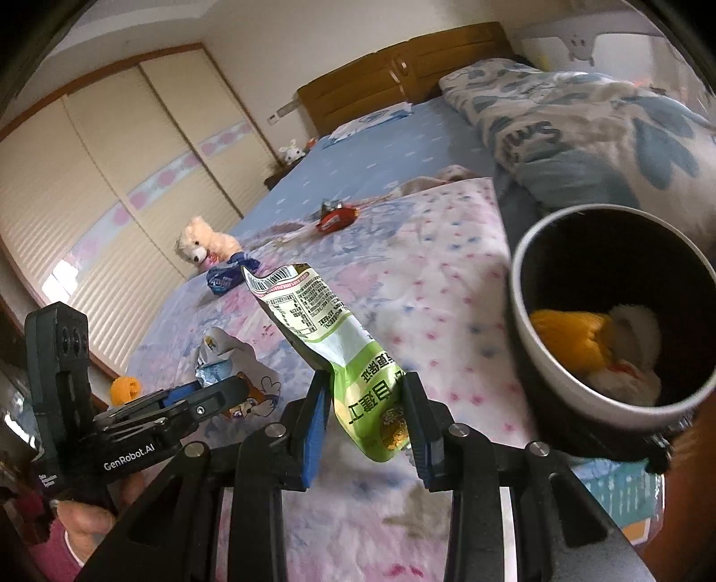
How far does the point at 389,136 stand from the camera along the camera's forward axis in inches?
46.31

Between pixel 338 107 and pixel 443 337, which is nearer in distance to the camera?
pixel 443 337

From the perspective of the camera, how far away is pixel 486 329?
0.184m

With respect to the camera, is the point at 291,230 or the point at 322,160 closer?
the point at 291,230

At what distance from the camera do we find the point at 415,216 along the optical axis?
0.340 metres

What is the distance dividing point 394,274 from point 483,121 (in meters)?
0.651

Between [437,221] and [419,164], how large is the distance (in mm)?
511

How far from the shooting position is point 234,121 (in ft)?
6.262

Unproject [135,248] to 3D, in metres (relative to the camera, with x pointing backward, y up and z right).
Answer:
(-1.196, 0.353, -1.365)

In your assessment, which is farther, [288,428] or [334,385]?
[334,385]

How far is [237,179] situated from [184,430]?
2386 mm

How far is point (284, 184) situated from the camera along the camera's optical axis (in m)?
1.365

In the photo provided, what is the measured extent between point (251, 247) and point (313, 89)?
199.0 centimetres

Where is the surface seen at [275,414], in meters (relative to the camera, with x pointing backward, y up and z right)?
(-0.219, -0.093, -0.077)

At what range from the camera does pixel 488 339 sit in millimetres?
178

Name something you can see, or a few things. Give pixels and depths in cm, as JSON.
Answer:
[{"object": "flat green snack bag", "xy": [336, 349], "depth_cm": 11.5}, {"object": "round trash bin", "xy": [537, 358], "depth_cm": 13.8}]

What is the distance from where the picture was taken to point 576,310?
224 mm

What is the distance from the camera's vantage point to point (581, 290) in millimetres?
217
